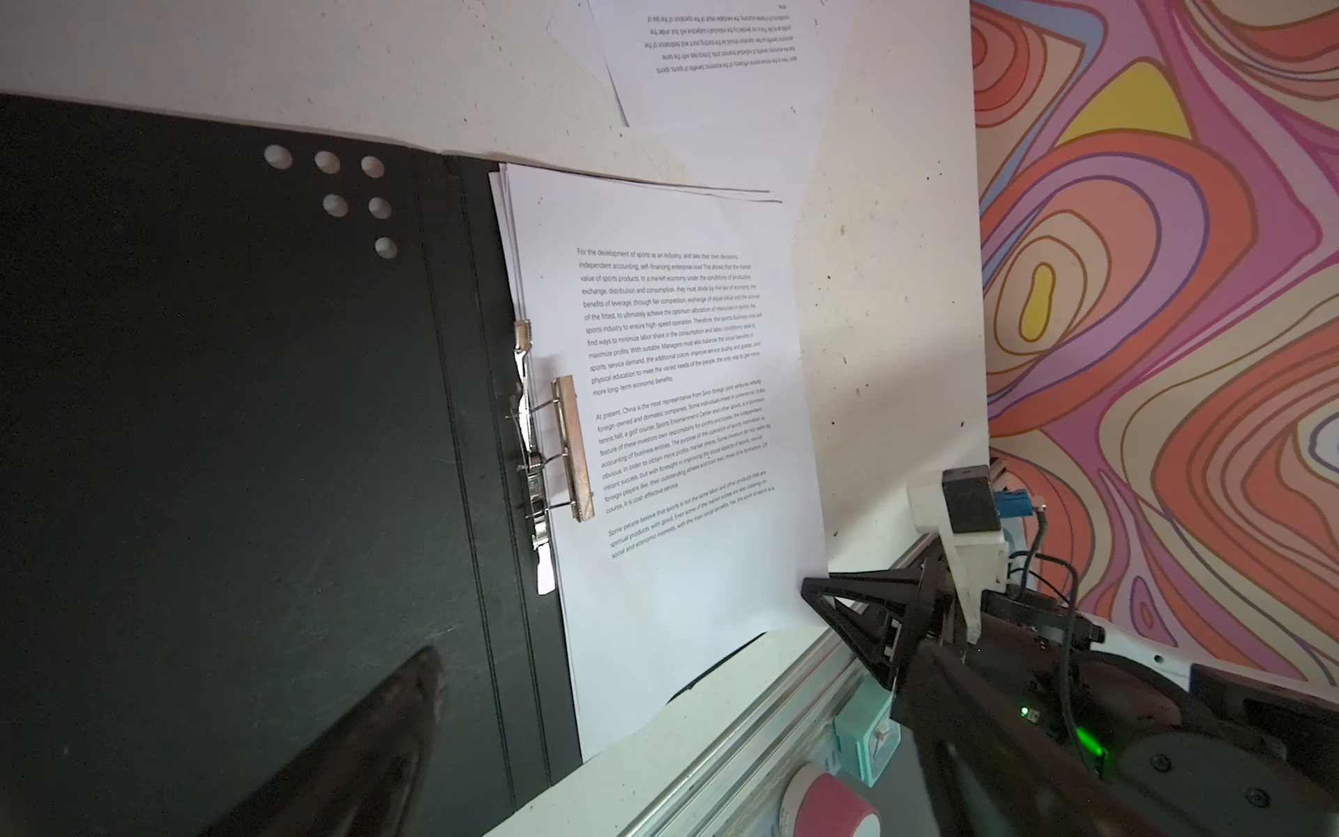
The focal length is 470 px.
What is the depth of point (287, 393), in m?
0.180
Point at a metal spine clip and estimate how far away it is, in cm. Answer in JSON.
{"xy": [565, 390], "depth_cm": 23.1}
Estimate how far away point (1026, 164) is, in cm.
59.2
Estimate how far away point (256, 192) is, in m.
0.172
